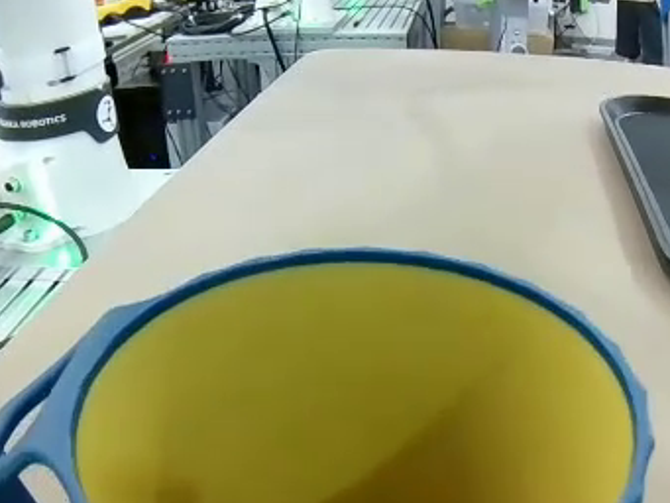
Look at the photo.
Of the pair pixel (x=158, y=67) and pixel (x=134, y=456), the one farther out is pixel (x=158, y=67).
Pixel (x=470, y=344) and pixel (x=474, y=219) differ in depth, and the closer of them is pixel (x=470, y=344).
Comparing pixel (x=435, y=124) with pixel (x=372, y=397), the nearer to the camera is pixel (x=372, y=397).
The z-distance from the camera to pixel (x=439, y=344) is 4.5 inches.
